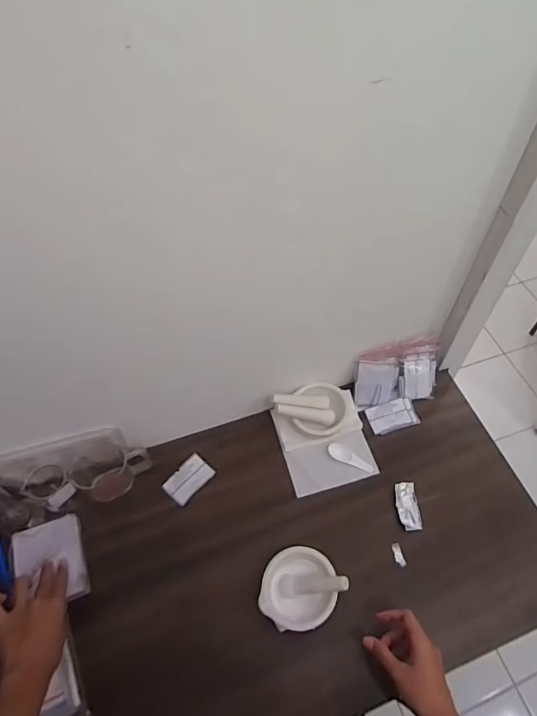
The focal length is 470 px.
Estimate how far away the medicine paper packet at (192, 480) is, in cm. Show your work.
Edges: (206, 461), (170, 498)
Actual size ≈ 8.2 cm
Size in the image = √((206 - 170)² + (498 - 461)²) = 52 px
Depth = focal length × actual size / size in the image = 470 × 8.2 / 52 = 74.1 cm
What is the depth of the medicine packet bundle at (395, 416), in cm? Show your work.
Edges: (369, 424), (414, 408)
Actual size ≈ 8.5 cm
Size in the image = √((414 - 369)² + (424 - 408)²) = 48 px
Depth = focal length × actual size / size in the image = 470 × 8.5 / 48 = 83.2 cm
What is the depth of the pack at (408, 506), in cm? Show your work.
Edges: (402, 481), (412, 531)
Actual size ≈ 8.1 cm
Size in the image = √((412 - 402)² + (531 - 481)²) = 51 px
Depth = focal length × actual size / size in the image = 470 × 8.1 / 51 = 74.6 cm
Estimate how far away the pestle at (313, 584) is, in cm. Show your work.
Edges: (278, 586), (349, 586)
Actual size ≈ 9.7 cm
Size in the image = 349 - 278 = 71 px
Depth = focal length × actual size / size in the image = 470 × 9.7 / 71 = 64.2 cm
